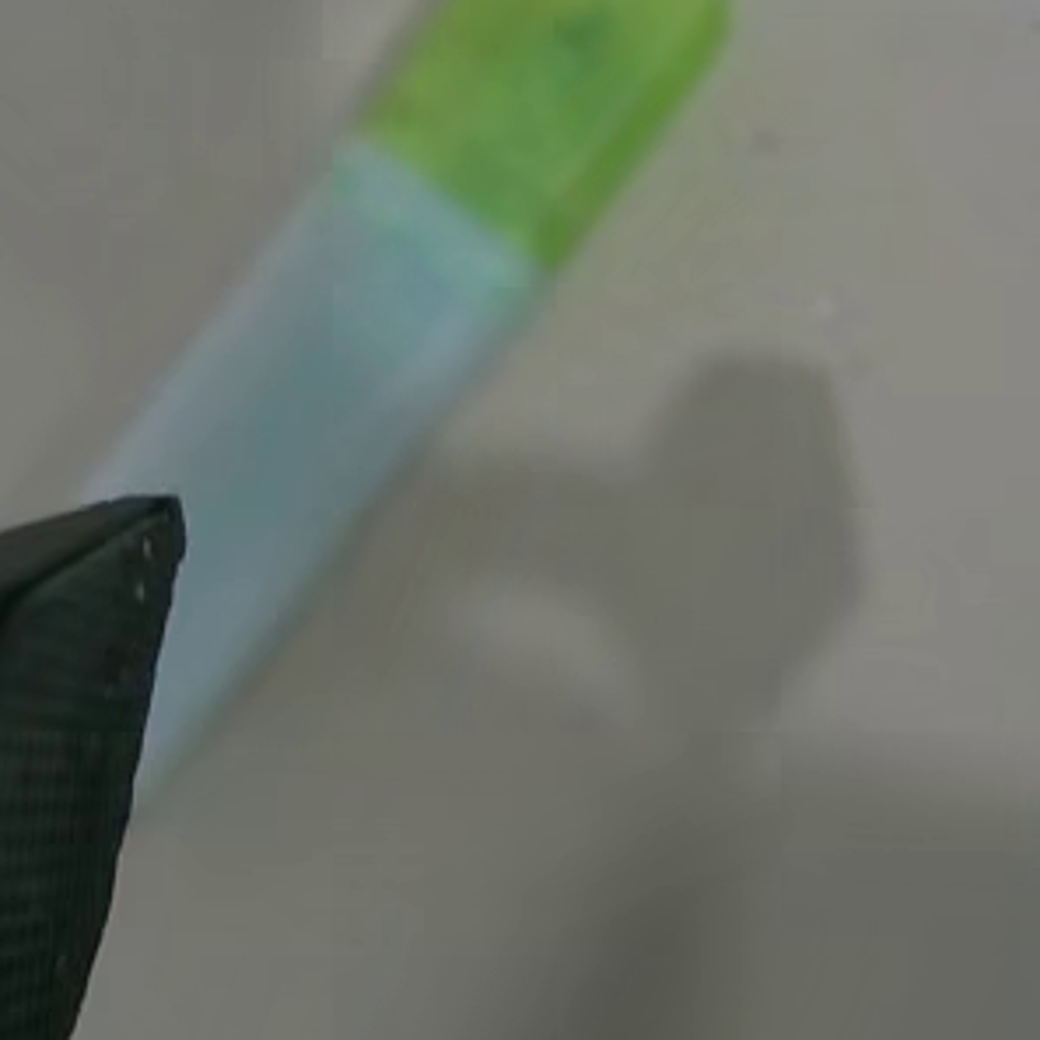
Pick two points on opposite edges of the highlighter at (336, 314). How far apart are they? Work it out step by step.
True size ≈ 2.6 cm
Opposite edges: (260, 258), (457, 404)
Size in pixels = sqrt((457 - 260)^2 + (404 - 258)^2) = 245 px
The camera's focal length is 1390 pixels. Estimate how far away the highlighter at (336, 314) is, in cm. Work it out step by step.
Depth = focal length * true size / size in pixels = 1390 * 2.6 / 245 = 14.8 cm
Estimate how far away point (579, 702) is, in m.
0.140
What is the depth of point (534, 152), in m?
0.145
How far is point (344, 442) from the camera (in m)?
0.144
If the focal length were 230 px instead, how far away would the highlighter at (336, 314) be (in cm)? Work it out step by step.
Depth = focal length * true size / size in pixels = 230 * 2.6 / 245 = 2.4 cm
